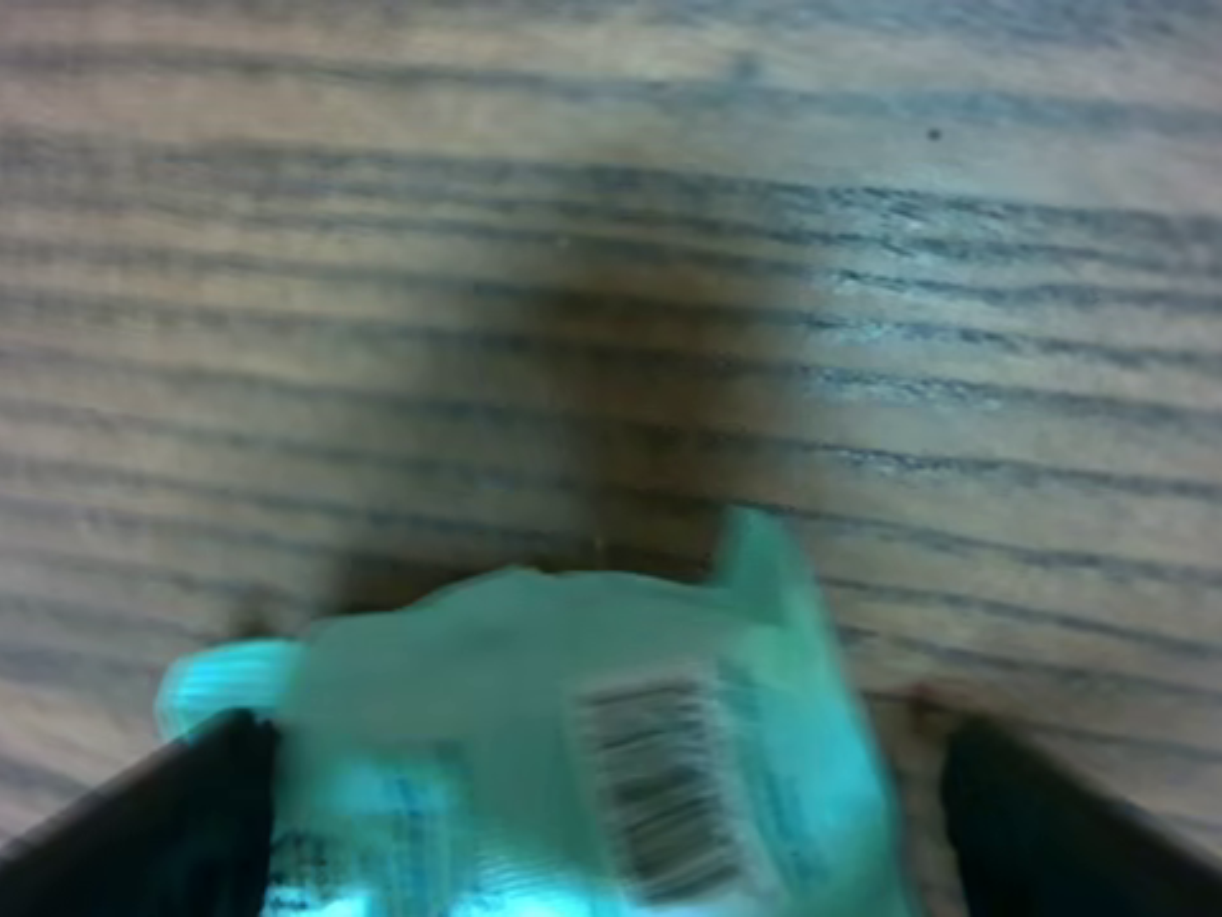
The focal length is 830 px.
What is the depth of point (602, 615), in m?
0.096
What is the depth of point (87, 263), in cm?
10.7
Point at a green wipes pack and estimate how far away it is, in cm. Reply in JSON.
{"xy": [576, 750], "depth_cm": 8.4}
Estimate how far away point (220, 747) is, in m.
0.081
